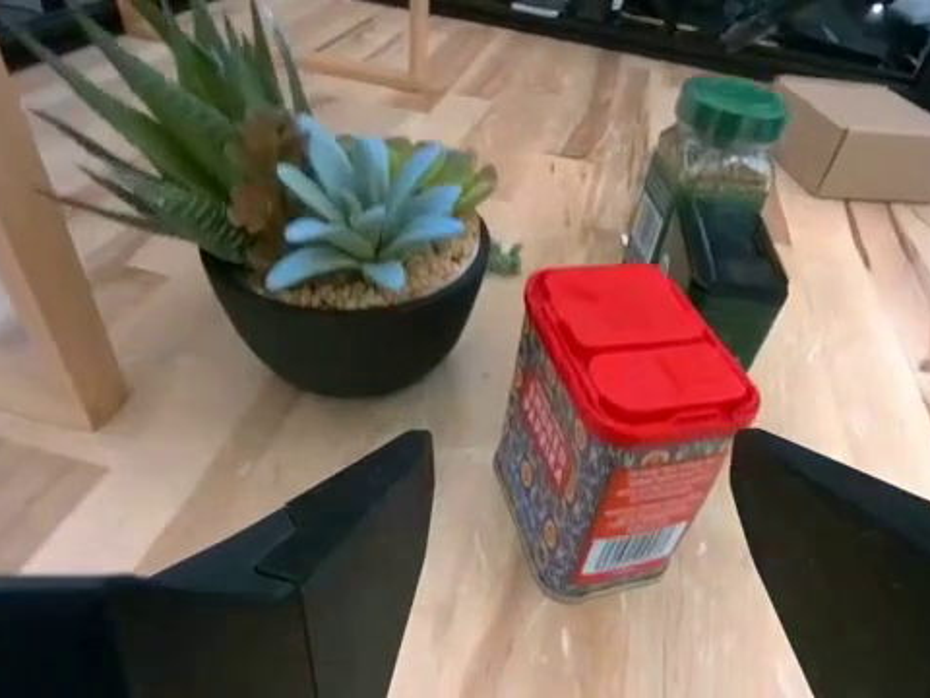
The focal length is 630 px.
From the camera's view, to sweep the plant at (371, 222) away from the gripper, do you sweep to the right?
1. no 2. yes
1
If the gripper moved right, as seen from its wrist camera, would that carry it toward the plant?
1. yes 2. no
2
If I flick the red smoked paprika tin at (632, 396) sideways toward whichever left-or-right border of the image is closest, does it go left or right?
1. right 2. left
1
